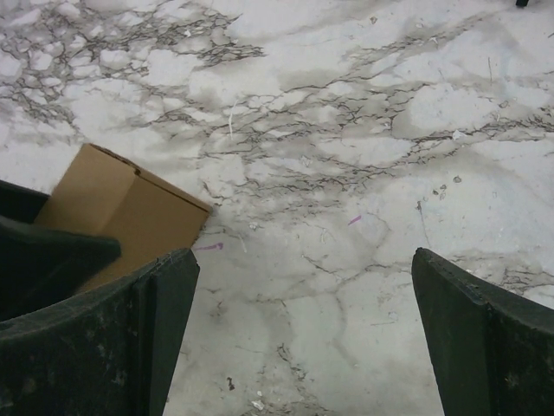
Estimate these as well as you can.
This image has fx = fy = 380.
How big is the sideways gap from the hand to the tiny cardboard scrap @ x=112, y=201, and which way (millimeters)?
Roughly 117 mm left for the tiny cardboard scrap @ x=112, y=201.
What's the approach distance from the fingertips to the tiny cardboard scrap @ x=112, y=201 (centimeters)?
About 6.8 cm, forward only.
